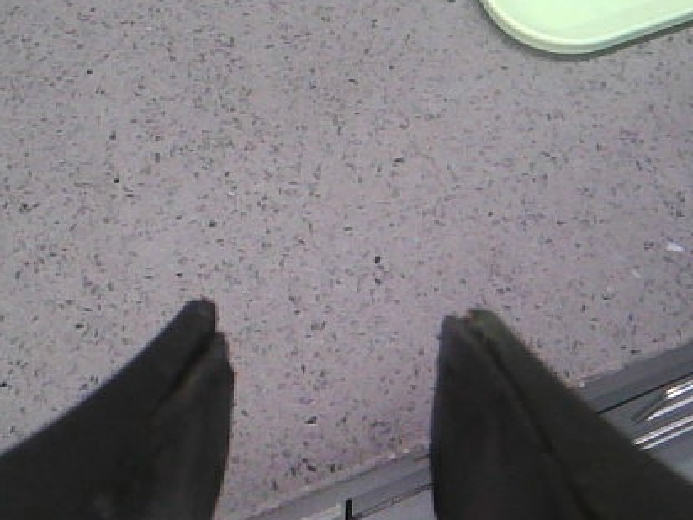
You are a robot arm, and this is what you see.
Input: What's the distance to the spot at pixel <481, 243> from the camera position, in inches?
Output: That's 11.4 in.
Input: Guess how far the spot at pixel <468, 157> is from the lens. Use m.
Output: Somewhere near 0.305 m.
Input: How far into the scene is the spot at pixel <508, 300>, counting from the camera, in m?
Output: The depth is 0.282 m.
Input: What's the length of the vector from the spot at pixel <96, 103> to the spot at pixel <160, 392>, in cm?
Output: It's about 24.8 cm.
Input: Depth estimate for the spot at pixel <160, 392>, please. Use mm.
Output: It's about 92 mm away.
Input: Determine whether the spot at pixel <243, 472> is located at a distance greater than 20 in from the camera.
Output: No.
